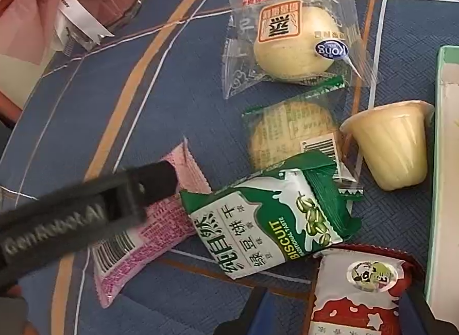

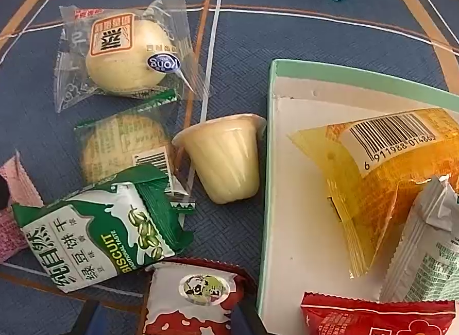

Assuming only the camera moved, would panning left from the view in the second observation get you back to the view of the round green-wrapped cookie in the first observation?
yes
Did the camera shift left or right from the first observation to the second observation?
right
